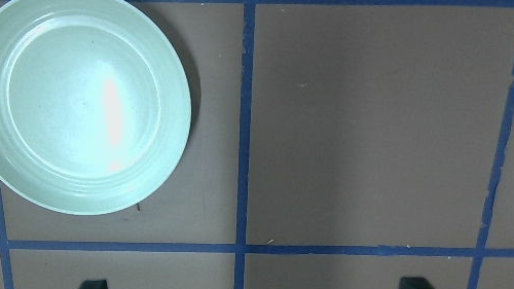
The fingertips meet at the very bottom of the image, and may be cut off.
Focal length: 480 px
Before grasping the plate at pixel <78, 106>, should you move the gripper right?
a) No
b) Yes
a
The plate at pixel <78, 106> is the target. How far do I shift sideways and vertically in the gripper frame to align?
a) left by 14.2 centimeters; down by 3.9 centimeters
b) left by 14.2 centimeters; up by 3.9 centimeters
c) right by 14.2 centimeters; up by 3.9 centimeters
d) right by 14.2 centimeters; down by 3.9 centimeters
b
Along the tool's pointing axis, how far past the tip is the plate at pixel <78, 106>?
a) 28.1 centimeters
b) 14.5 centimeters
a
